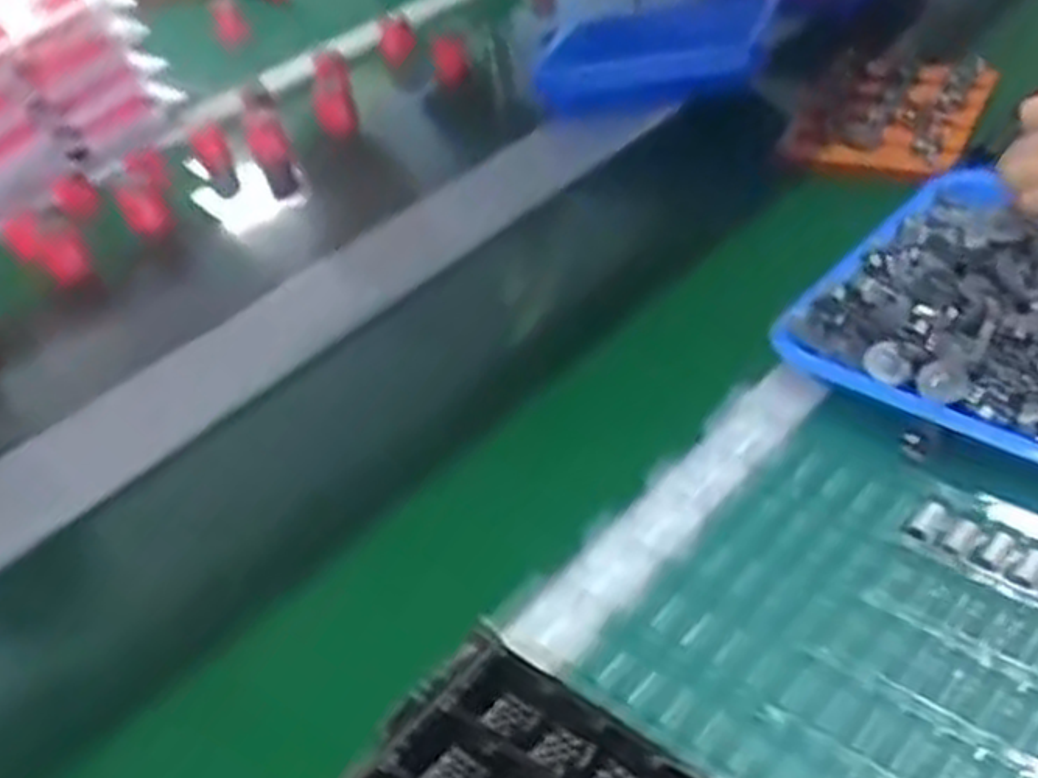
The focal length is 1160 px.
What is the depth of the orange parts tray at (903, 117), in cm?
100.6
